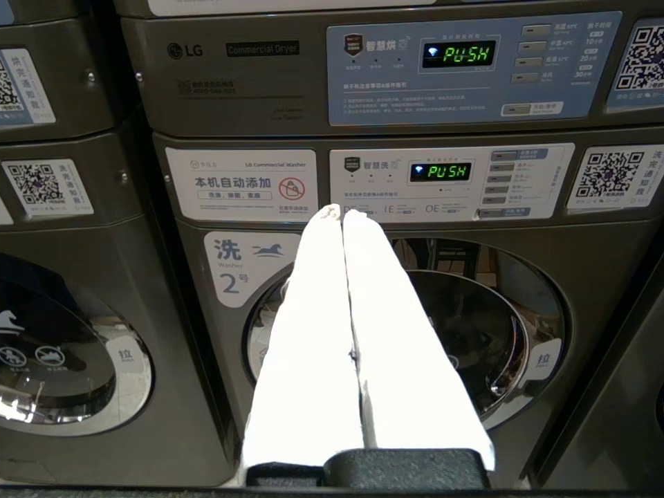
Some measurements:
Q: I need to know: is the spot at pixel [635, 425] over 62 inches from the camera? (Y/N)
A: N.
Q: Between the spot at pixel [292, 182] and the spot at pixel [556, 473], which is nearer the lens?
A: The spot at pixel [292, 182].
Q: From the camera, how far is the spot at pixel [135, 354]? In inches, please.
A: 31.9 inches.
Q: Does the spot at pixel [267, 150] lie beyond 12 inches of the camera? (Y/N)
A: Y.
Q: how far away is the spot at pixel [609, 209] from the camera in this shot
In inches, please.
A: 23.7 inches.
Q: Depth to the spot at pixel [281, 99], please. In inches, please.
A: 19.6 inches.
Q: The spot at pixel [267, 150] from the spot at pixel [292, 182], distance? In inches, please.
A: 2.0 inches.
